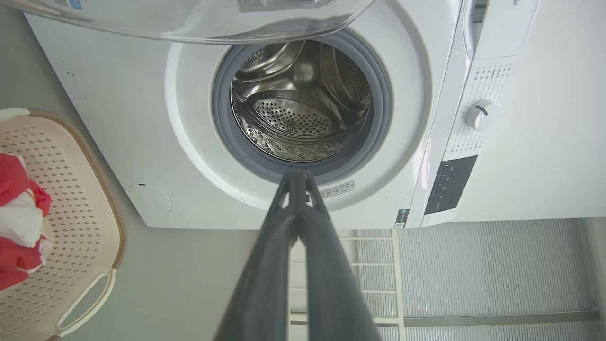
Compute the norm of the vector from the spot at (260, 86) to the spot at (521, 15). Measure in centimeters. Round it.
Approx. 47 centimeters
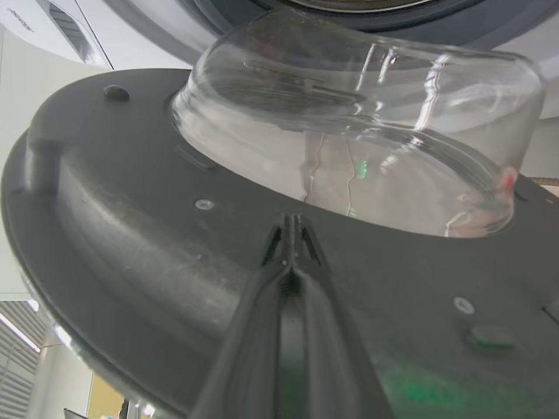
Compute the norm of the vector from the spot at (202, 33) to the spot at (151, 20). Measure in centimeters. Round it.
Approx. 6 centimeters
